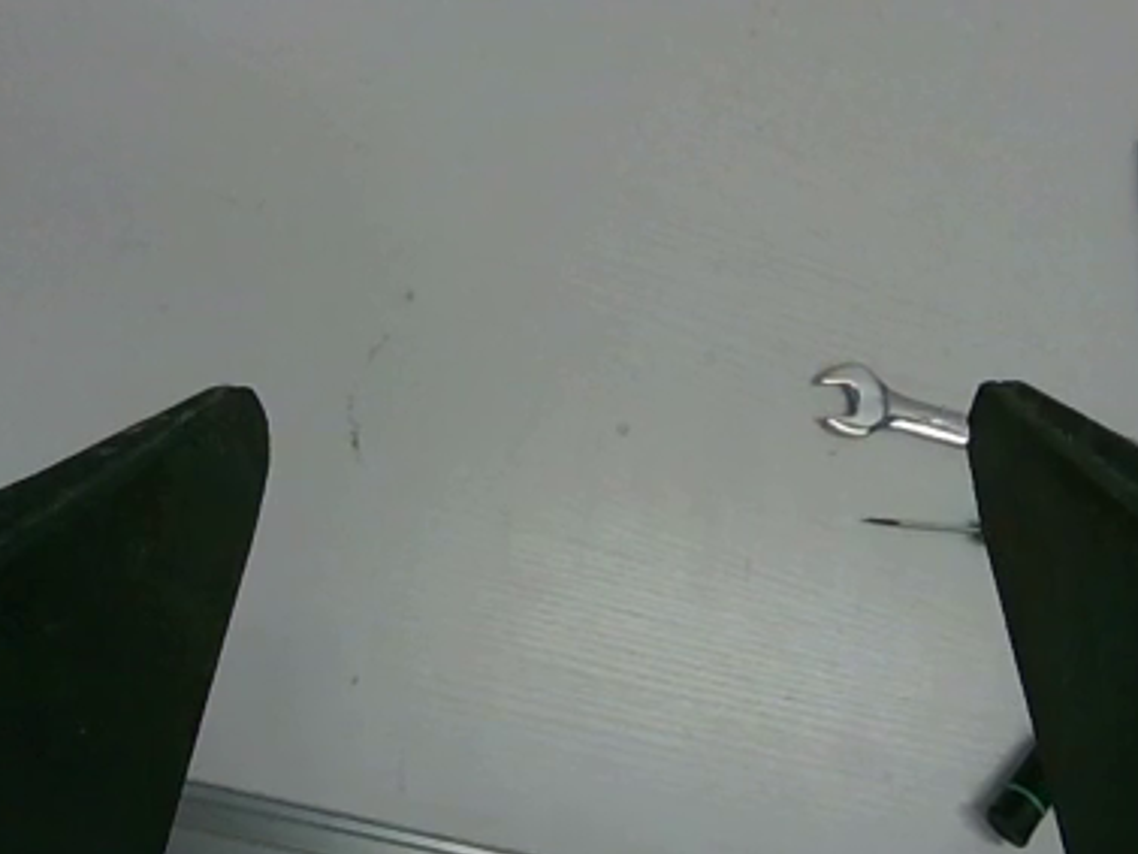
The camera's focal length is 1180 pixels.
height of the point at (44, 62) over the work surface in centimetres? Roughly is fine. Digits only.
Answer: 0
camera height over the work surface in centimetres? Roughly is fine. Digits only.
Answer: 41
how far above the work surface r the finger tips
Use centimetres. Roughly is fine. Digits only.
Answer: 27
